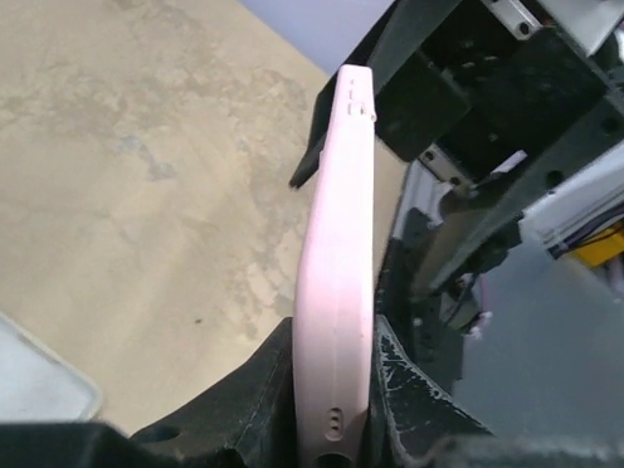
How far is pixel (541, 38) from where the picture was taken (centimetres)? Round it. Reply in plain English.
22 centimeters, roughly.

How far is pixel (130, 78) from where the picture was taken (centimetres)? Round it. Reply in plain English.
55 centimeters, roughly.

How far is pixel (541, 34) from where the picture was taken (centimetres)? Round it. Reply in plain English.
22 centimeters, roughly.

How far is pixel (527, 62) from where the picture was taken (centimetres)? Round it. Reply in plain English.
23 centimeters, roughly.

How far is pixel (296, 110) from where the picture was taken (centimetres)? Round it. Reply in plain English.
69 centimeters, roughly.

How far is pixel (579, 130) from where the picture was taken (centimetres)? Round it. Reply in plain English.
22 centimeters, roughly.

